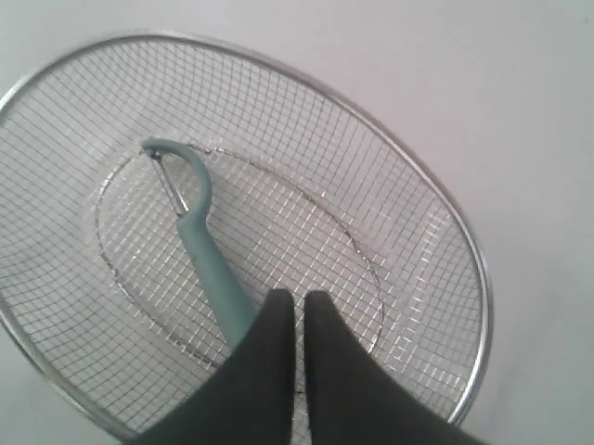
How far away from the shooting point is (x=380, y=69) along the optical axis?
35.0 centimetres

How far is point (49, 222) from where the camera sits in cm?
30.2

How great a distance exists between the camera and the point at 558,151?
1.072ft

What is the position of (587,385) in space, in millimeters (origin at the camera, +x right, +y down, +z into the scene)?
(180, 112, 284)

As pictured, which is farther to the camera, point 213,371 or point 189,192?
point 189,192

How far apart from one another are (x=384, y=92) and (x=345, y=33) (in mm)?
59

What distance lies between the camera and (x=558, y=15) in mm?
358

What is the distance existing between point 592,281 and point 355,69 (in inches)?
8.59

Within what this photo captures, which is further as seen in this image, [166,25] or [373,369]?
[166,25]

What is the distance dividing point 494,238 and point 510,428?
11.7cm

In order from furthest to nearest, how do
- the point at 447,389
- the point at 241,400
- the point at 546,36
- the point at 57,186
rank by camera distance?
the point at 546,36 > the point at 57,186 > the point at 447,389 > the point at 241,400

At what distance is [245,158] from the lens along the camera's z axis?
326mm

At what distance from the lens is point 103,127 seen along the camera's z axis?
12.61 inches

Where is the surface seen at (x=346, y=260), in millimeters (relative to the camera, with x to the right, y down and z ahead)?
(34, 38, 306)

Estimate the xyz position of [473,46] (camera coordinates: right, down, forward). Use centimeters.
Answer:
(13.6, -11.9, 35.3)

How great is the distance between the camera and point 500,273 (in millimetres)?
304

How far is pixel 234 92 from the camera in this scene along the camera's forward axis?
1.003 feet

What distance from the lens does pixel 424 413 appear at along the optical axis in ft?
0.22

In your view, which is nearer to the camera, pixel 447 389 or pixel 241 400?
pixel 241 400

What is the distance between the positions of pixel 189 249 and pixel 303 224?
77 mm

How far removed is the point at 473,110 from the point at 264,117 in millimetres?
154

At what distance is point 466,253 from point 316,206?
0.11 m

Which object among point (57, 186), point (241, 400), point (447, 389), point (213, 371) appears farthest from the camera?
point (57, 186)
